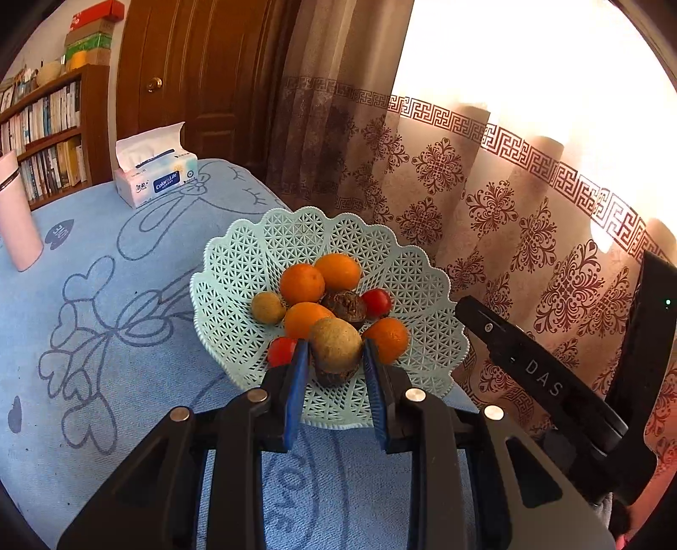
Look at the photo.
The mint lattice basket @ column 237, row 271 vs the spot at pixel column 359, row 415: is the first one nearer the camera?
(1) Yes
(2) No
(2) No
How much extra depth does the spot at pixel column 254, row 70 have over the spot at pixel column 443, row 134?
(1) 18.8 cm
(2) 35.2 cm
(2) 35.2 cm
From where this photo was taken, how far away is the spot at pixel column 290, row 235?
(1) 41.9 cm
(2) 25.8 cm
(3) 68.0 cm
(4) 110.5 cm
(2) 25.8 cm
Depth to the spot at pixel column 372, row 361, please.
(1) 4.5 cm
(2) 46.7 cm
(3) 9.9 cm
(4) 21.5 cm
(3) 9.9 cm
Estimate depth: the spot at pixel column 530, row 262.
(1) 34.6 cm
(2) 70.7 cm
(1) 34.6 cm
What's the depth to the spot at pixel column 184, row 382?
(1) 30.2 cm
(2) 15.6 cm
(2) 15.6 cm
For the log: distance between the mint lattice basket @ column 237, row 271 and the spot at pixel column 359, row 415?
(1) 27.4 cm
(2) 14.9 cm
(2) 14.9 cm
